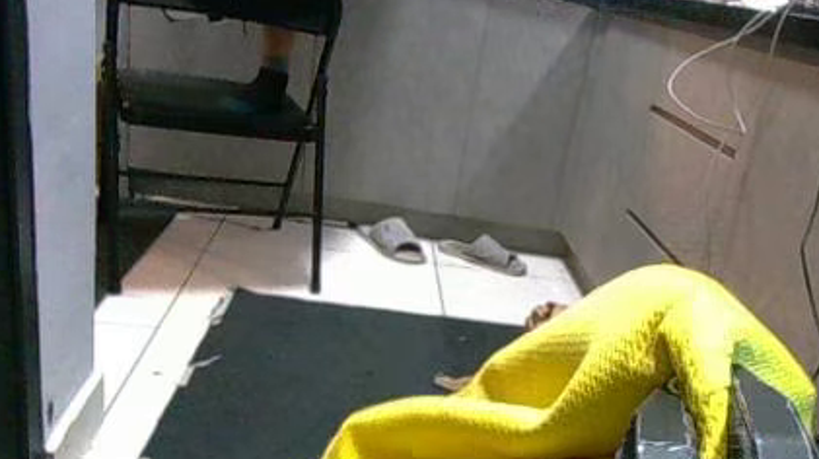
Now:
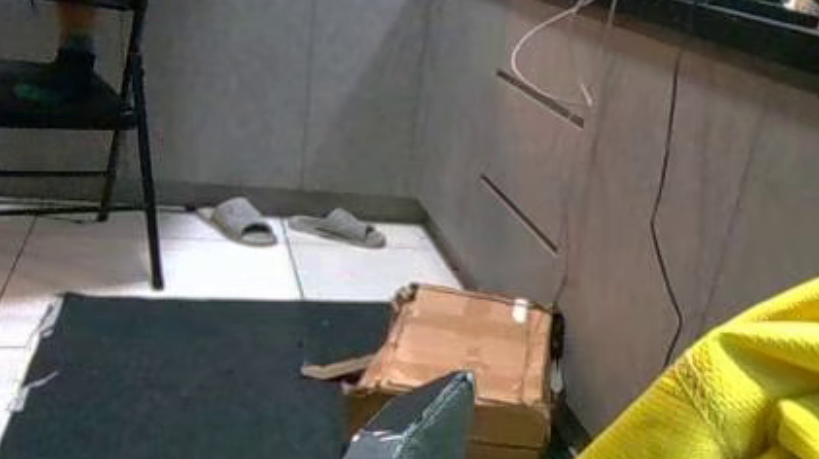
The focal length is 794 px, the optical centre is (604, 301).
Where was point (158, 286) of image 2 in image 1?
[315, 291]
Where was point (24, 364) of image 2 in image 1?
[193, 346]
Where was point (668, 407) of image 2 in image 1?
moved
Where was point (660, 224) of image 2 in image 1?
[810, 254]
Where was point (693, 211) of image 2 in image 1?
out of view
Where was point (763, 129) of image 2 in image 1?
out of view
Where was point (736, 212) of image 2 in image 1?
out of view
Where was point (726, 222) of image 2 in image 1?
out of view
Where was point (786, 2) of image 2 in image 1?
out of view
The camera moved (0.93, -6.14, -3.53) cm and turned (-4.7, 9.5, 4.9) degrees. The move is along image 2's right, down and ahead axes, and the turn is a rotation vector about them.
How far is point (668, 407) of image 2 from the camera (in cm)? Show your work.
In image 1: it moved, so can't triangulate
Depth ~ 18.0 cm
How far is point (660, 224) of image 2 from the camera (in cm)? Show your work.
In image 1: (810, 254)
Lens distortion: small
Corrected for the turn = (810, 254) rotated by (4.7, -9.5, -4.9) degrees = (668, 179)
Shift in y = 179 - 224 = -45 px
Pixels from centre = 179 - 301 = -122 px
Depth = (focal length * move down - pixels from centre * move ahead) / shift = (794 * (-6.14) - (-122) * (-3.53)) / (-45) = (-4875.16 - 430.66) / (-45) = -5305.82 / (-45) = 117.9 cm
